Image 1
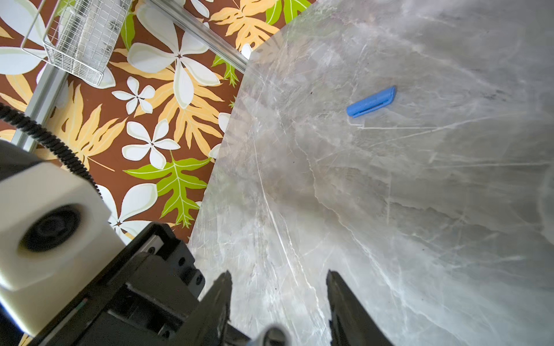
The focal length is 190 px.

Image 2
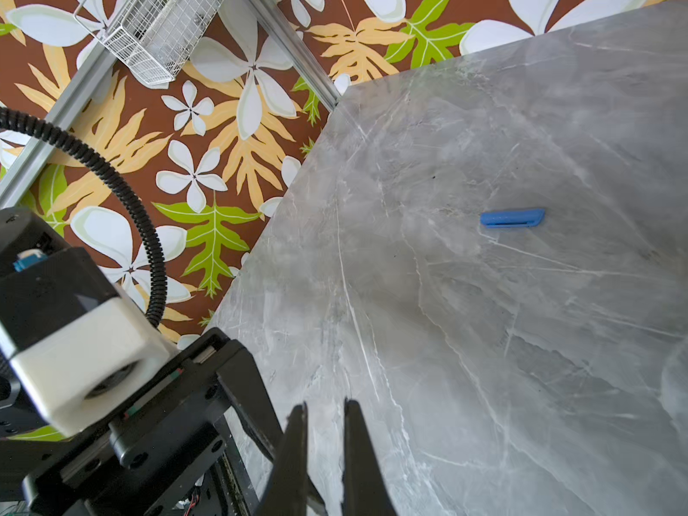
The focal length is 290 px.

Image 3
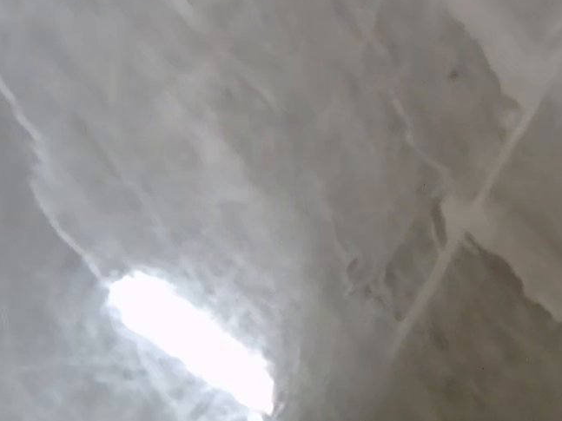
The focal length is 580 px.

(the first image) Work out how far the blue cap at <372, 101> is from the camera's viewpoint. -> Roughly 238 millimetres
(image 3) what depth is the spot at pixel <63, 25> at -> Roughly 86 millimetres
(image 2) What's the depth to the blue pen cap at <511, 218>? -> Roughly 328 millimetres
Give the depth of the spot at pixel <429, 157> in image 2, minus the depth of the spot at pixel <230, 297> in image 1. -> 371 millimetres
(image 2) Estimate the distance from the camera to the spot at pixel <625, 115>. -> Roughly 317 millimetres
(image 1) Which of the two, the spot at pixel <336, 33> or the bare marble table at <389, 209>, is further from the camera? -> The spot at pixel <336, 33>
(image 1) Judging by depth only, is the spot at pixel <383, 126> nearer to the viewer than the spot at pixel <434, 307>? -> No
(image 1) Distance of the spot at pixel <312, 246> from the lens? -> Roughly 256 millimetres
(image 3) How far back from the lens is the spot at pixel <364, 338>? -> Roughly 86 millimetres
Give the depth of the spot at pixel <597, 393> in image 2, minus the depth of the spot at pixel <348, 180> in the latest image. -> 159 millimetres
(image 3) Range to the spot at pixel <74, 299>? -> Roughly 96 millimetres
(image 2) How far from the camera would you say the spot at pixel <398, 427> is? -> Roughly 312 millimetres
